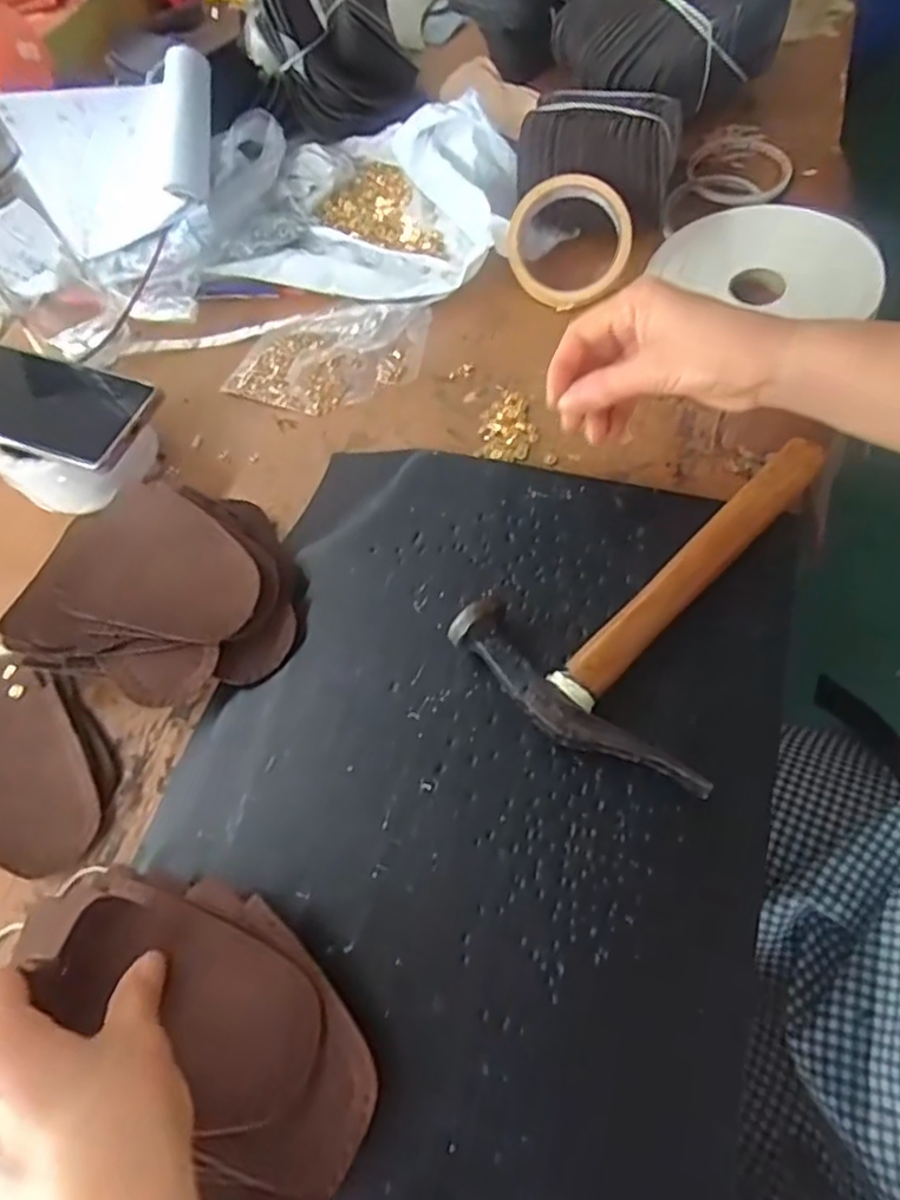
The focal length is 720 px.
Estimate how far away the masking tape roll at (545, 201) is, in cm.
55.9
